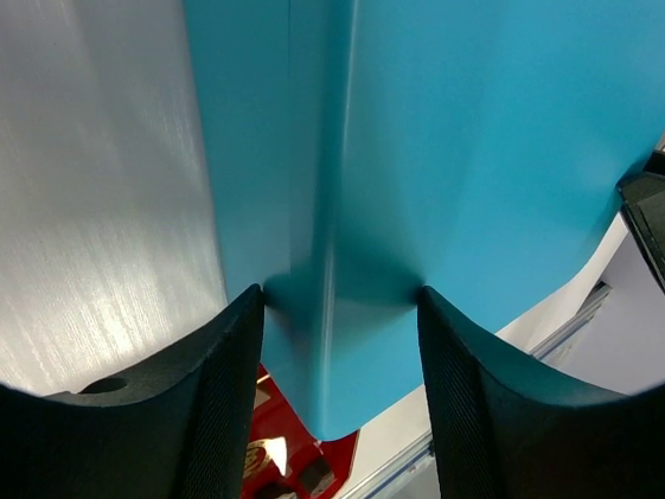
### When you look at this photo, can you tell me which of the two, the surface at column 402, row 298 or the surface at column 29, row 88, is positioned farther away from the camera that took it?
surface at column 402, row 298

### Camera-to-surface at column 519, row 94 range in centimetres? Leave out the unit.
11.3

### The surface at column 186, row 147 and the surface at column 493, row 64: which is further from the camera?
surface at column 186, row 147

